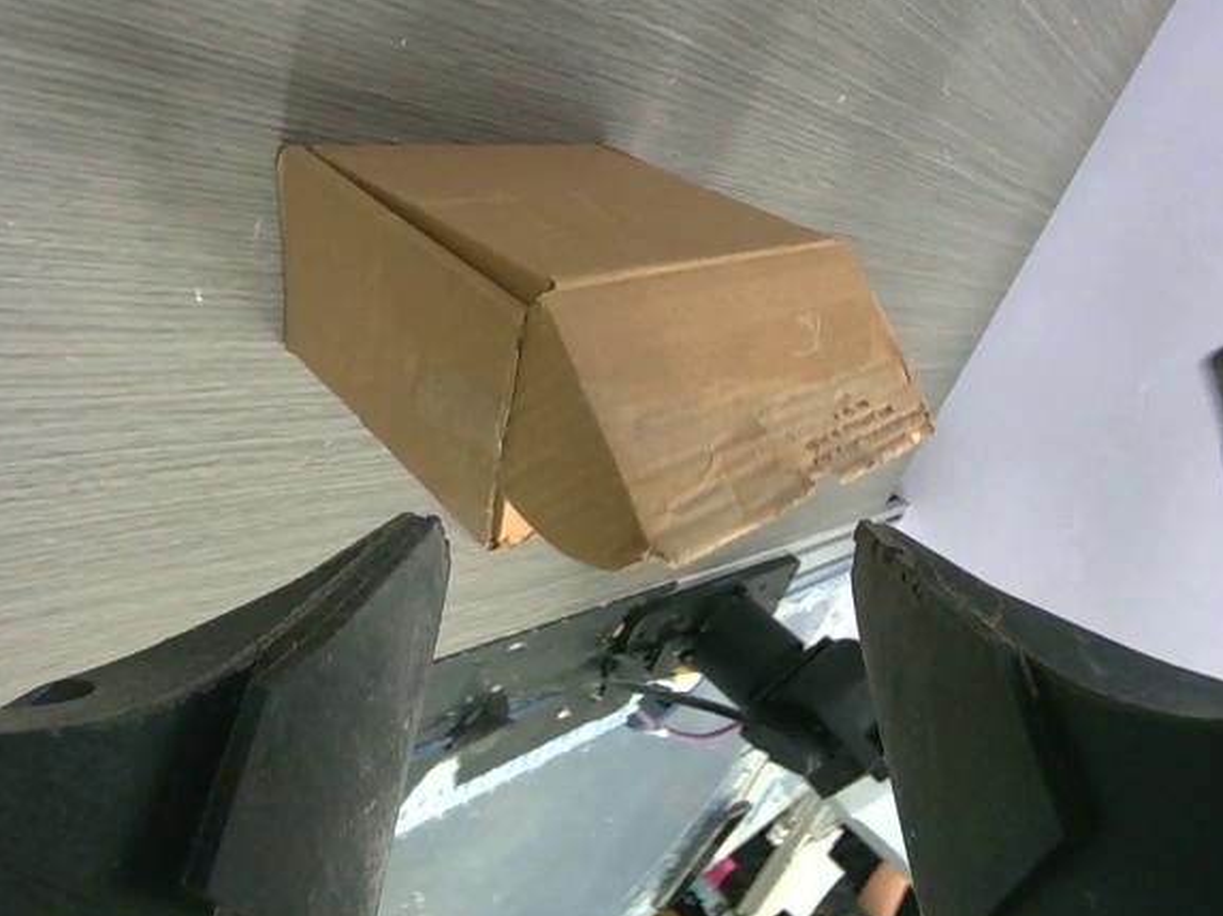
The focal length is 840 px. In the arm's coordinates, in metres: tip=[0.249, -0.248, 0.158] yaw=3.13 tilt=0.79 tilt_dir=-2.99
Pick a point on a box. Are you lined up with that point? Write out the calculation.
Box: pixel (617, 364)
Where the gripper would land if lowered straight down: (548, 457)
Error right in the image ≈ 0.019 m
Error up in the image ≈ 0.012 m
Image right, in the arm's axes = (cos(yaw), sin(yaw)) = (cos(3.13), sin(3.13)) = (-1.000, 0.012)
Image up, in the arm's axes = (-sin(yaw), cos(yaw)) = (-0.012, -1.000)
Move = error right × image right + error up × image up = 0.019 × (-1.000, 0.012) + 0.012 × (-0.012, -1.000) = (-0.019, -0.012) m
New position = tip + move = (0.249, -0.248) + (-0.019, -0.012) = (0.230, -0.260) m
Distance to move = √((-0.019)² + (-0.012)²) = 0.022 m
Lined up (within 0.02 m)? 0.022 ≥ 0.02, so no
